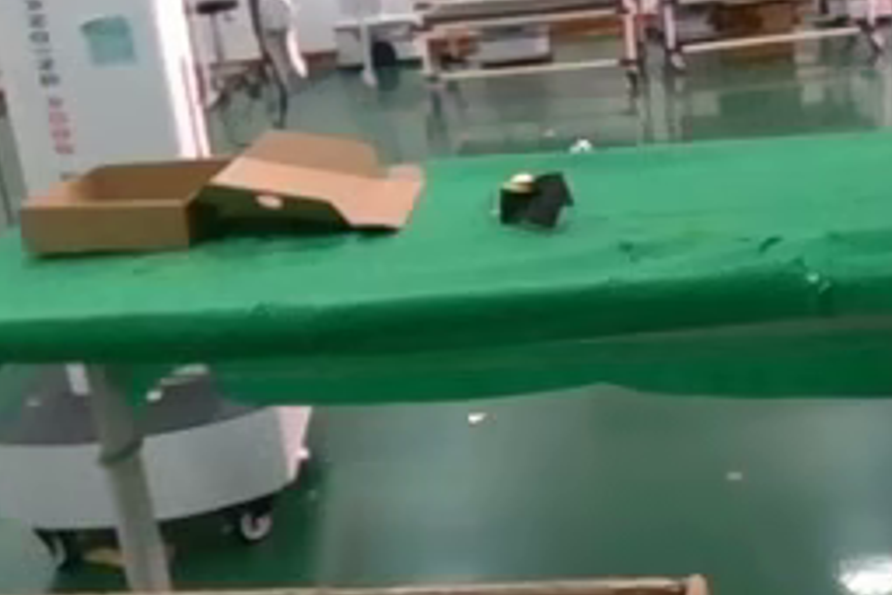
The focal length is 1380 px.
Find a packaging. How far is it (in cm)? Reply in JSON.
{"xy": [313, 183], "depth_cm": 148.2}
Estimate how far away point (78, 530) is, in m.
2.15
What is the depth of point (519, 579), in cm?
205.5
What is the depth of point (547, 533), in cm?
217.9
